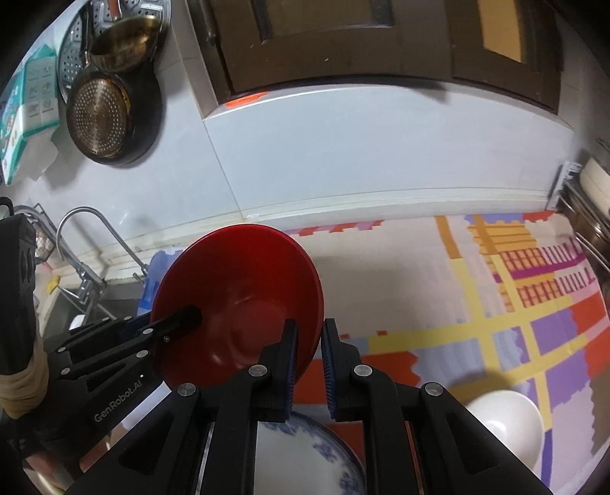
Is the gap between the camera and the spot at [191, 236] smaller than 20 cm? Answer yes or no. no
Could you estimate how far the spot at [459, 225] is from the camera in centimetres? 35.1 cm
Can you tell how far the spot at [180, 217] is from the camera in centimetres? 40.1 cm
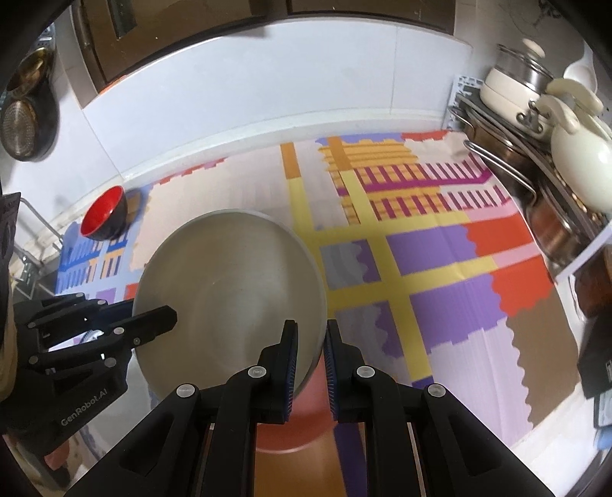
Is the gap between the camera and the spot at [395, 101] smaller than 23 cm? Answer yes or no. no
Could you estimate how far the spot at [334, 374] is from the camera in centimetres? 7.7 cm
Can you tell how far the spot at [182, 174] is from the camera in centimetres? 36.9 cm
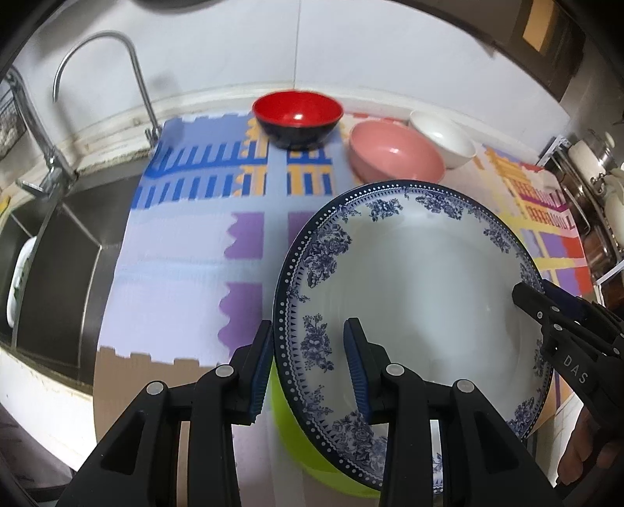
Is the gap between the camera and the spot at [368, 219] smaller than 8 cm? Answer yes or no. no
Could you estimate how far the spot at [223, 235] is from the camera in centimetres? 22.8 cm
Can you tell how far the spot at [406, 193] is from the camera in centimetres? 16.2 cm
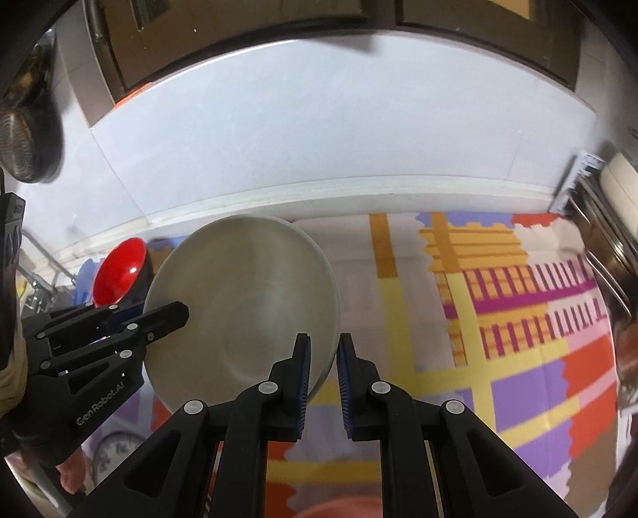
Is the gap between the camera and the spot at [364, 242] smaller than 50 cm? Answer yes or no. yes
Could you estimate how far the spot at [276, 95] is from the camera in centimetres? 19.2 cm
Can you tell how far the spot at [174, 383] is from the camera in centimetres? 11.5 cm
